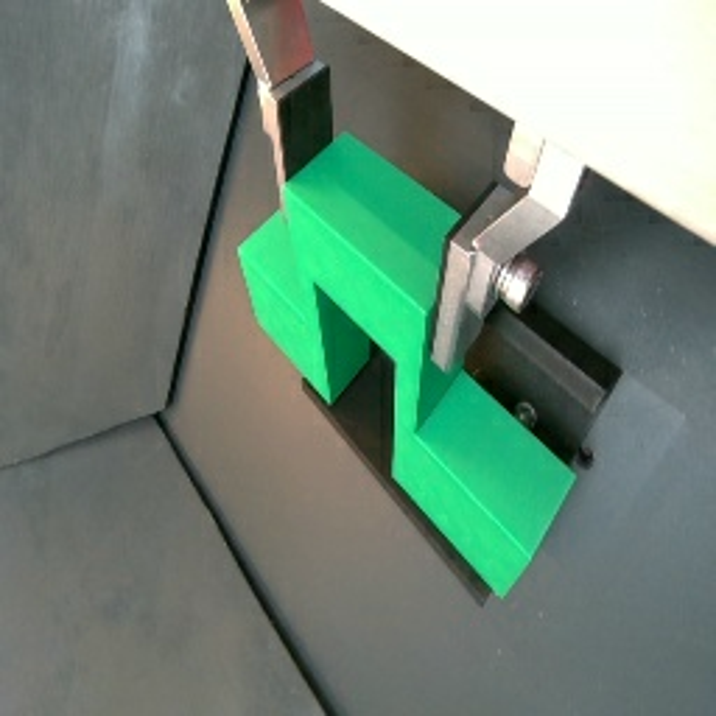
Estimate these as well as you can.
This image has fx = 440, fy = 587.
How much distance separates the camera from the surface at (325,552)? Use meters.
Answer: It's roughly 0.284m from the lens.
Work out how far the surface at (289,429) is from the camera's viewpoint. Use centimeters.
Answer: The camera is 29.8cm from the surface at (289,429).
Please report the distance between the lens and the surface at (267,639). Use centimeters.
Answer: I'd say 30.6cm.
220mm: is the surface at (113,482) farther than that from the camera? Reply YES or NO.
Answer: YES
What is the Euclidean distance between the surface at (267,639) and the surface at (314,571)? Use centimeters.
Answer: Close to 5.6cm.
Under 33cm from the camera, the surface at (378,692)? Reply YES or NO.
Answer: YES
